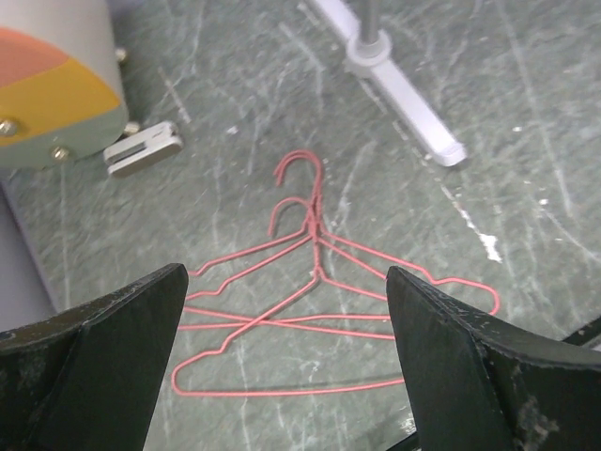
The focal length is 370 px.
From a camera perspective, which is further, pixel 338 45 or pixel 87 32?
pixel 338 45

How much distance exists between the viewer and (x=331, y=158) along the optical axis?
18.69 inches

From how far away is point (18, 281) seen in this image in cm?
49.1

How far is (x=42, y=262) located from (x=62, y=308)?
2.90 inches

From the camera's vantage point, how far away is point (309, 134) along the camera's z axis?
0.485 meters

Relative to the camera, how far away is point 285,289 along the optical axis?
0.452m

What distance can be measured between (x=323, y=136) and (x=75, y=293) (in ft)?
1.284

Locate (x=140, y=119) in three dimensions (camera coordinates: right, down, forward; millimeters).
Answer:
(-228, -155, 524)

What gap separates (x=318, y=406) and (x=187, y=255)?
0.246 metres

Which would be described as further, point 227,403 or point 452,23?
point 452,23

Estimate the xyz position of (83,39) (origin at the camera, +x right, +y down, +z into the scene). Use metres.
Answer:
(-0.223, -0.194, 0.374)

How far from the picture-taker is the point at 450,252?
17.09 inches

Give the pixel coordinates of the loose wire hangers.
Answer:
(315, 225)

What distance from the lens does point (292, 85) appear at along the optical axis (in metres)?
0.501

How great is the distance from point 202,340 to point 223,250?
0.376 feet

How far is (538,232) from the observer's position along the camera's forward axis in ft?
1.393

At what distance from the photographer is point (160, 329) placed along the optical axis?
0.433ft

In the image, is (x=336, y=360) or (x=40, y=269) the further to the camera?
(x=40, y=269)
